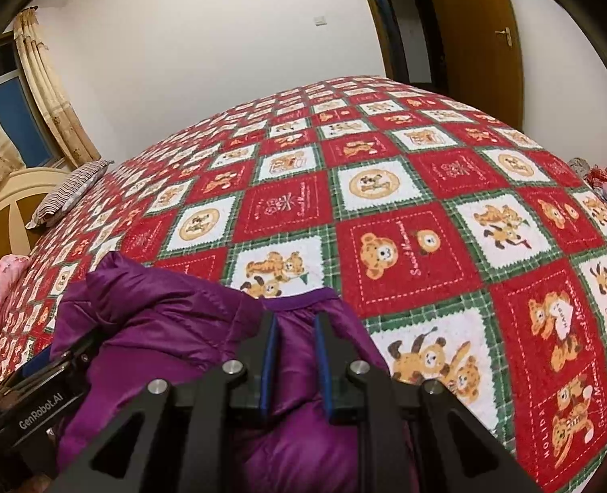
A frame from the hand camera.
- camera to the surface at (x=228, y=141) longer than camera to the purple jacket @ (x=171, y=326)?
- Yes.
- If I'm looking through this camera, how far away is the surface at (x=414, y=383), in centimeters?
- 10.0 centimeters.
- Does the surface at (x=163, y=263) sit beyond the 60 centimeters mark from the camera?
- No.
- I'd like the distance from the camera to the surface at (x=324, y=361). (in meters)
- 0.078 meters.
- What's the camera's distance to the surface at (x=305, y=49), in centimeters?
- 143.7 centimeters.
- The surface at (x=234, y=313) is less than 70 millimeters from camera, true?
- No.
